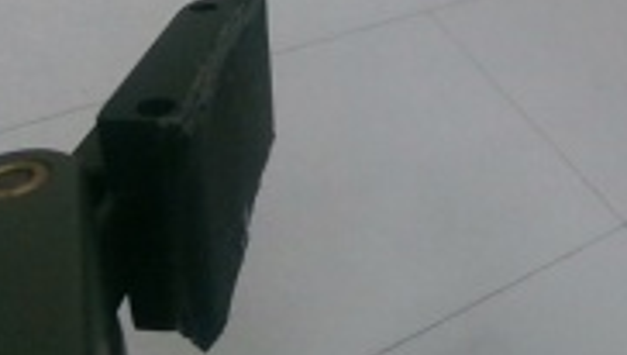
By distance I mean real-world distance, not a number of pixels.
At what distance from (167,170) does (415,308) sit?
9.2 centimetres

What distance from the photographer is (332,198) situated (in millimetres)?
179

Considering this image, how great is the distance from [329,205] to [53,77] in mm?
81

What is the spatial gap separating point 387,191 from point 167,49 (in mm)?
96

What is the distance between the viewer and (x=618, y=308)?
161 mm

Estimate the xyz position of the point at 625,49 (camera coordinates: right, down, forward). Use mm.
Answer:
(97, -40, 220)

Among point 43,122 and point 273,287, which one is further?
point 43,122

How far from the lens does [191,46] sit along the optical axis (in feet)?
0.31

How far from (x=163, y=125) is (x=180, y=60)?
0.049ft

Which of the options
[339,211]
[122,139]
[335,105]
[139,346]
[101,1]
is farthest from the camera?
[101,1]

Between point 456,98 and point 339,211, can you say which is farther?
point 456,98

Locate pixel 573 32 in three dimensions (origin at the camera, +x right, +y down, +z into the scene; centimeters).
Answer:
(8.2, -4.6, 22.4)

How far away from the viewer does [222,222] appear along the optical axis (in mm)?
93

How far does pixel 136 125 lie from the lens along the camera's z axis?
8.0cm

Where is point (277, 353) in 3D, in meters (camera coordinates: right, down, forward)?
(-0.006, 0.034, 0.154)

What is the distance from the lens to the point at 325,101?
20.0cm

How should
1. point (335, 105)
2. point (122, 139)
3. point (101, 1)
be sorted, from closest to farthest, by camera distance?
1. point (122, 139)
2. point (335, 105)
3. point (101, 1)

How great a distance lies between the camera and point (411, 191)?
7.15 inches

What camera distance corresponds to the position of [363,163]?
7.34 inches

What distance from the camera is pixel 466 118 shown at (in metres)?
0.20

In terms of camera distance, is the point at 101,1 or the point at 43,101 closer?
the point at 43,101

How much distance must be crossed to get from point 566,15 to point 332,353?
139mm
